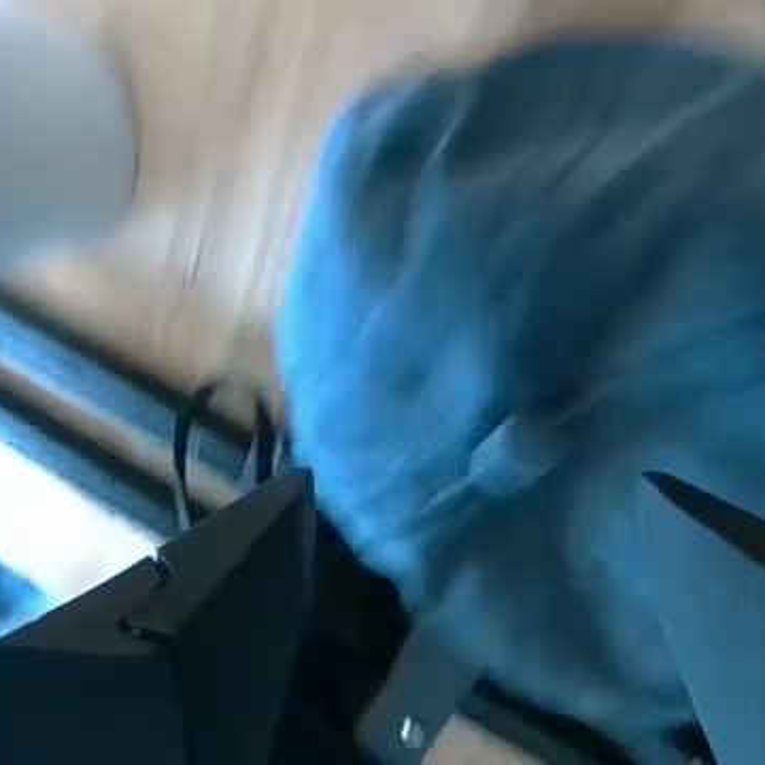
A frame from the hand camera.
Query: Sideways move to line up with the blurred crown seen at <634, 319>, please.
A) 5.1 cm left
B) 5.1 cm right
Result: B) 5.1 cm right
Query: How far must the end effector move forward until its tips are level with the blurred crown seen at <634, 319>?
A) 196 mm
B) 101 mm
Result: B) 101 mm
